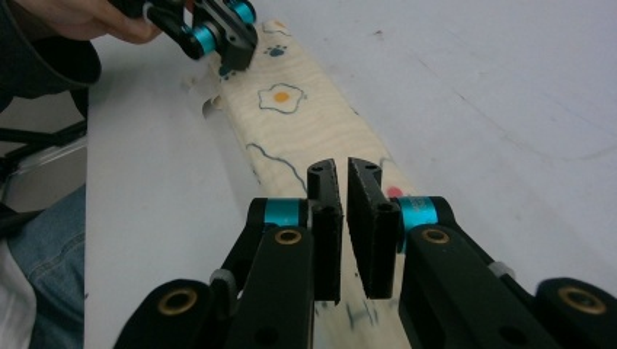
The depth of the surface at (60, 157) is 1291mm.
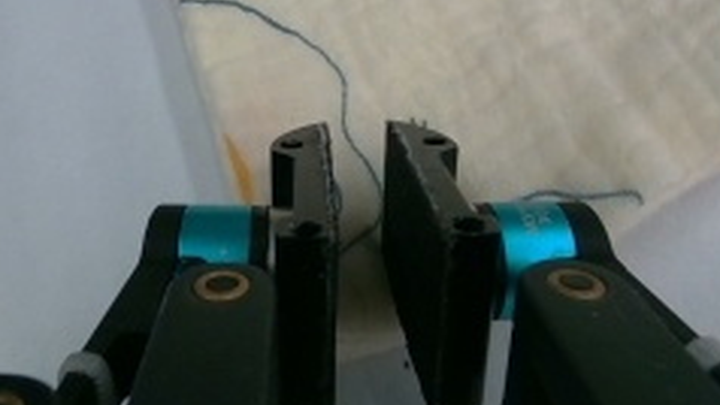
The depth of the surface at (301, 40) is 136mm.
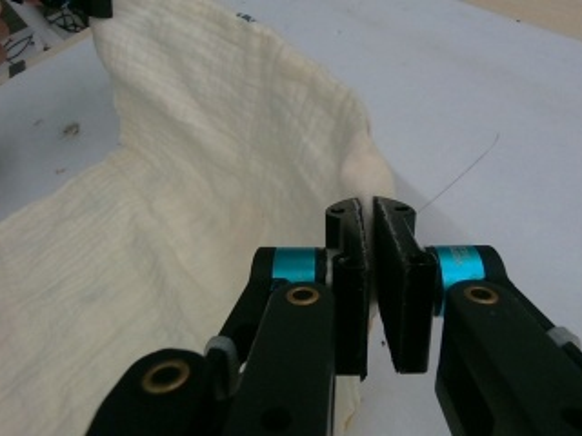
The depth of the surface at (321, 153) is 180mm.
